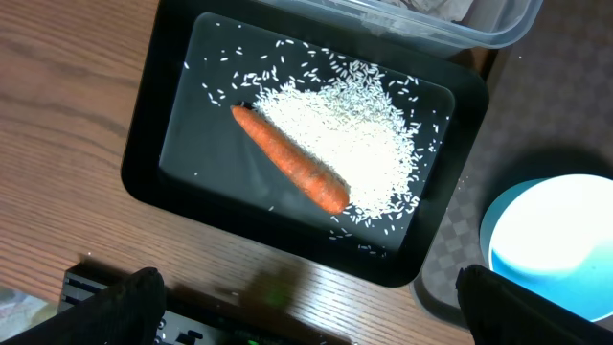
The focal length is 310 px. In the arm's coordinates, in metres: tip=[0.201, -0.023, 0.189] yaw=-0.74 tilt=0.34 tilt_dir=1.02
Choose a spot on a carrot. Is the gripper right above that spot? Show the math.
Carrot: pixel (311, 177)
Going straight down, the gripper lands at: (321, 189)
Error right in the picture: about -0.008 m
Error up in the picture: about 0.010 m
Picture right, in the arm's axes = (cos(yaw), sin(yaw)) = (cos(-0.74), sin(-0.74)) = (0.738, -0.674)
Picture up, in the arm's axes = (-sin(yaw), cos(yaw)) = (0.674, 0.738)
Move = error right * picture right + error up * picture up = -0.008 * (0.738, -0.674) + 0.010 * (0.674, 0.738) = (0.001, 0.013) m
Goal = tip + move = (0.201, -0.023) + (0.001, 0.013) = (0.202, -0.010) m
Distance to move = sqrt(0.001^2 + 0.013^2) = 0.013 m
Lined up (within 0.02 m)? 0.013 < 0.02, so yes
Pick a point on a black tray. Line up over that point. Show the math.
Black tray: pixel (163, 182)
Going straight down, the gripper lands at: (321, 189)
Error right in the picture: about -0.155 m
Error up in the picture: about -0.002 m
Picture right, in the arm's axes = (cos(yaw), sin(yaw)) = (cos(-0.74), sin(-0.74)) = (0.738, -0.674)
Picture up, in the arm's axes = (-sin(yaw), cos(yaw)) = (0.674, 0.738)
Move = error right * picture right + error up * picture up = -0.155 * (0.738, -0.674) + (-0.002) * (0.674, 0.738) = (-0.116, 0.103) m
Goal = tip + move = (0.201, -0.023) + (-0.116, 0.103) = (0.085, 0.080) m
Distance to move = sqrt((-0.116)^2 + 0.103^2) = 0.155 m
Lined up to begin with (within 0.02 m)? 0.155 >= 0.02, so no
